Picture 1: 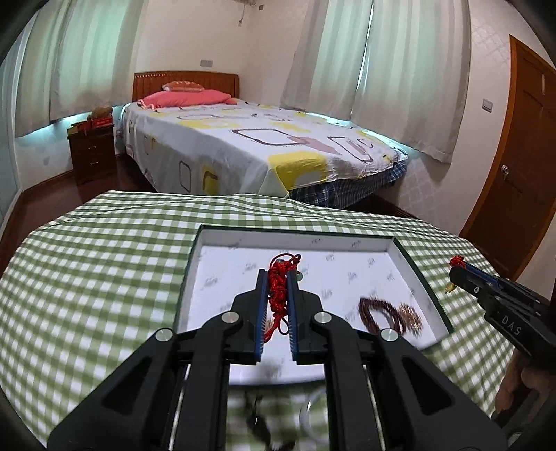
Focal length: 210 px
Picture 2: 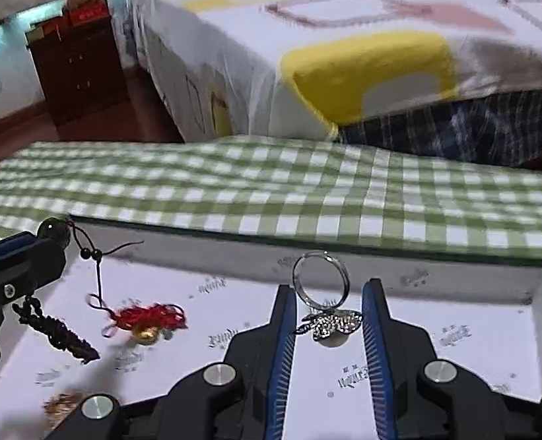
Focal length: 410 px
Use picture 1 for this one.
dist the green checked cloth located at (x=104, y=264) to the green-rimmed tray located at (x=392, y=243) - 47 centimeters
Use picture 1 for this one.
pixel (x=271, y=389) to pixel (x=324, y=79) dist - 203 centimeters
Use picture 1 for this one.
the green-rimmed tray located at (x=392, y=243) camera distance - 35 centimeters
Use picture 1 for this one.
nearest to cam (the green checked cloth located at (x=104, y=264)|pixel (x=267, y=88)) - the green checked cloth located at (x=104, y=264)
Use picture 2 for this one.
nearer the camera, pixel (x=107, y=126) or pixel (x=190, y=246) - pixel (x=190, y=246)
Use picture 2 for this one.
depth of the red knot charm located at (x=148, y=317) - 23 centimeters
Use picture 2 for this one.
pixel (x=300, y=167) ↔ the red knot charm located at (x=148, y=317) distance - 20 centimeters
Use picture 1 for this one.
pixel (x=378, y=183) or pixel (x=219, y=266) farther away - pixel (x=378, y=183)
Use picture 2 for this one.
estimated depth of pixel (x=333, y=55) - 39 centimeters
